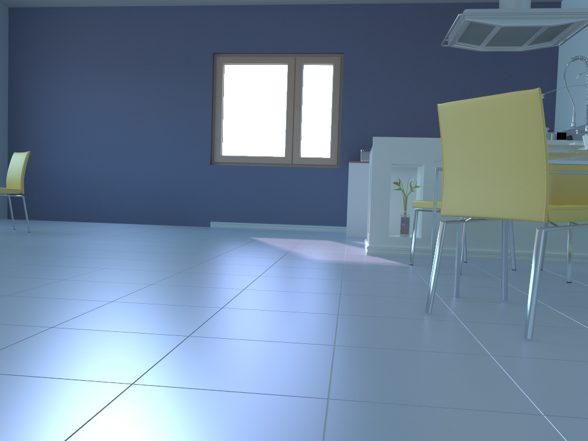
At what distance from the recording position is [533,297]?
143 centimetres

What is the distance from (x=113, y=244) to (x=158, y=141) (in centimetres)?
253

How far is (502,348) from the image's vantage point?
133 cm

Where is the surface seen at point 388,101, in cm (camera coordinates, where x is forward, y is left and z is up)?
(556, -103, 129)

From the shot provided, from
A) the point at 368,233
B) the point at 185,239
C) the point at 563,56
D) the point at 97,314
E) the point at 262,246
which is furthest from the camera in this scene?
the point at 563,56

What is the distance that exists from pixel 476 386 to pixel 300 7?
209 inches

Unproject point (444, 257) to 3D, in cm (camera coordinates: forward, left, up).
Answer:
(340, -101, -25)

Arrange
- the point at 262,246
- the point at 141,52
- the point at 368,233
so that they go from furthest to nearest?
1. the point at 141,52
2. the point at 262,246
3. the point at 368,233

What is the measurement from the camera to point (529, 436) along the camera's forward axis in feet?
2.74

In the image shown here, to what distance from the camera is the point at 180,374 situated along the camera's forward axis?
3.51 feet

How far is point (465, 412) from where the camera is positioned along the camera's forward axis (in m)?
0.93

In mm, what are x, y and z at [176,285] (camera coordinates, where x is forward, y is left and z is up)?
(2092, 483, -268)

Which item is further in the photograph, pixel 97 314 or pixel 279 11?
pixel 279 11

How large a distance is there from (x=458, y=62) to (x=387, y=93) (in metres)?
0.81

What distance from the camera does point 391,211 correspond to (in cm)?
379

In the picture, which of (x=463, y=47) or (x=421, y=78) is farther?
(x=421, y=78)

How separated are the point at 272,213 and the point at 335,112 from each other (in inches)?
52.3

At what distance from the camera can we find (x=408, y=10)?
5491 mm

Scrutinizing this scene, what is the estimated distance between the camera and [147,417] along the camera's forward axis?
861 millimetres

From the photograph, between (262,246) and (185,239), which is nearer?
(262,246)

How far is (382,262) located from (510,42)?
6.60ft

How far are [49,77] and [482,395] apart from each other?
20.6ft

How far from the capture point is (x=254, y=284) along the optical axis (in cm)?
218
